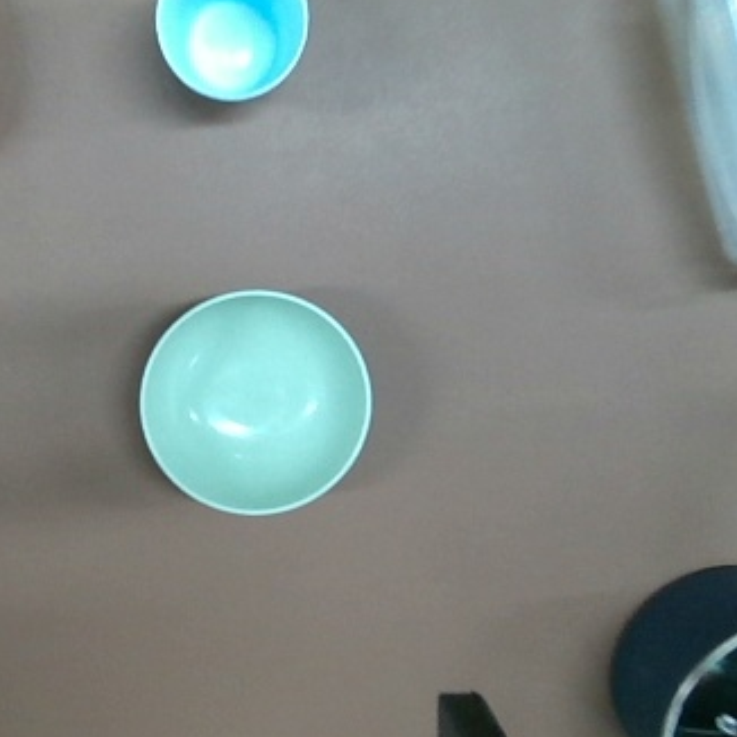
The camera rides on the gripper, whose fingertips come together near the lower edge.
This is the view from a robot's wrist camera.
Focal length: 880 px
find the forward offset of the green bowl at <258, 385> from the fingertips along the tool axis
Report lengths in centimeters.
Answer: 38.6
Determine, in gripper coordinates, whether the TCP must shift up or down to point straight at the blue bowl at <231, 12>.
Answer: up
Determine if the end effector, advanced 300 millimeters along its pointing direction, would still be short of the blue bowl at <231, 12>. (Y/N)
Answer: Y
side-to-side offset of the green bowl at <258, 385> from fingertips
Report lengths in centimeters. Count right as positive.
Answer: +2.6
